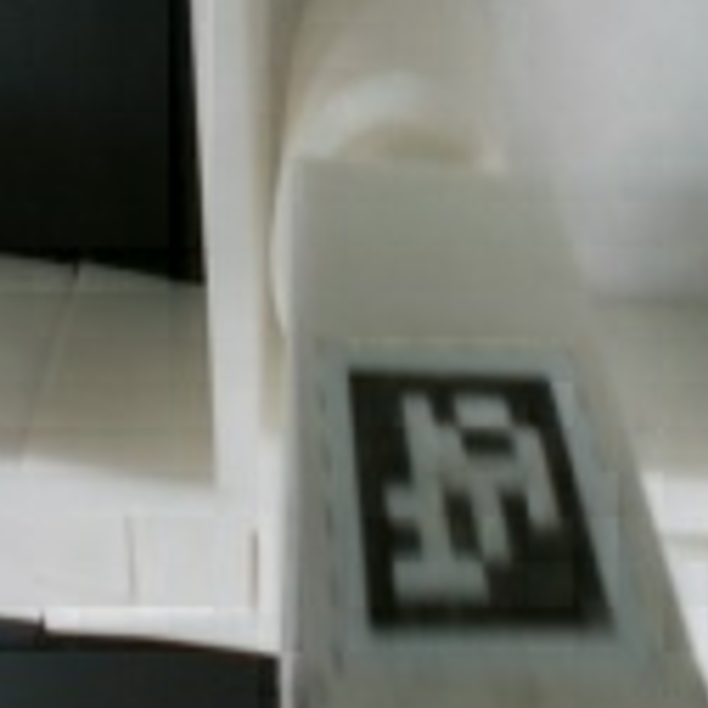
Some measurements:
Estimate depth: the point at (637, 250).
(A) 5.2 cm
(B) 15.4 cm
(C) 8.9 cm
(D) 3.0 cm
(B) 15.4 cm

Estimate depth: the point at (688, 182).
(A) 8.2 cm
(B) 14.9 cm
(B) 14.9 cm

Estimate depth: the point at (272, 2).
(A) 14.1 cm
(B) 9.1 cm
(A) 14.1 cm

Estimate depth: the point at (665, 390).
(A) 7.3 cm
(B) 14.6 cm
(B) 14.6 cm

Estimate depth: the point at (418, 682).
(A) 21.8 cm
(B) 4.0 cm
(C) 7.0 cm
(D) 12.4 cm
(C) 7.0 cm

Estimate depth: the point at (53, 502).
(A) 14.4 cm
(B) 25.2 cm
(A) 14.4 cm

